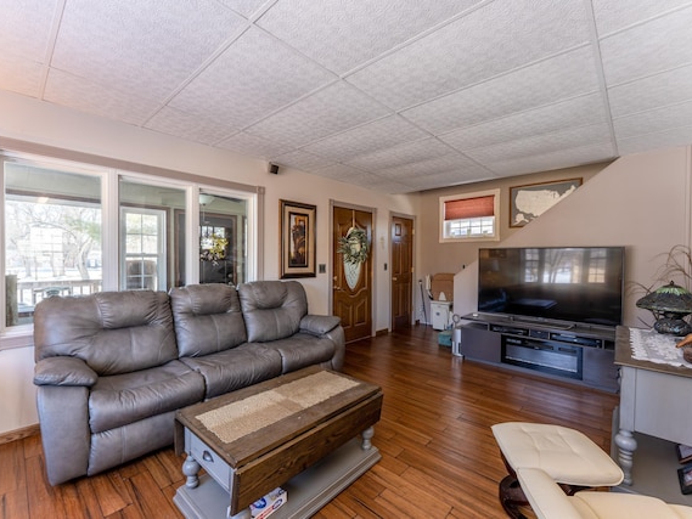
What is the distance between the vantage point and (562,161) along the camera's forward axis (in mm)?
3497

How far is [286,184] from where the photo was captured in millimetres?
4015

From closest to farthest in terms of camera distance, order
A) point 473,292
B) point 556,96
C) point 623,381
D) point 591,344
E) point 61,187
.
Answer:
point 623,381 → point 556,96 → point 61,187 → point 591,344 → point 473,292

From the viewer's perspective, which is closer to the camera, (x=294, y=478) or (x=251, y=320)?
(x=294, y=478)

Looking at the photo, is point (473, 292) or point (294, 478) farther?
point (473, 292)

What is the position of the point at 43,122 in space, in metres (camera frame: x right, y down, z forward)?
(-2.26, -1.03, 2.43)

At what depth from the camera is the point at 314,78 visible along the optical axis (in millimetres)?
1980

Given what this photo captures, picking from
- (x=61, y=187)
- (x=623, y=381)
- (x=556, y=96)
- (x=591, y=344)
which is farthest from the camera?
(x=591, y=344)

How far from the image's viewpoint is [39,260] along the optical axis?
2.53 m

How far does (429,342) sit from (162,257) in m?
3.76

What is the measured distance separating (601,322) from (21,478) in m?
4.86

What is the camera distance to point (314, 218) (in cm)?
432

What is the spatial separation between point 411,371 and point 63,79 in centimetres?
387

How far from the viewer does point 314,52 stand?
5.67 feet

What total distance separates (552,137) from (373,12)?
7.45 ft

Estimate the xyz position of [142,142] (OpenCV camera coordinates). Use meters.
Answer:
(-1.83, -1.06, 2.90)

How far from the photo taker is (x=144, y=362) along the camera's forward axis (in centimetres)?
243

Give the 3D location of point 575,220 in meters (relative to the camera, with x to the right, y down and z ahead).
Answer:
(2.69, -0.45, 3.57)

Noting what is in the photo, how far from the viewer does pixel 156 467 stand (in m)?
2.00

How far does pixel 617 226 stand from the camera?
331 centimetres

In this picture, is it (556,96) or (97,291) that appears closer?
(556,96)

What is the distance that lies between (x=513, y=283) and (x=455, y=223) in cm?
200

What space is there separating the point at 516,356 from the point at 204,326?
11.4 feet
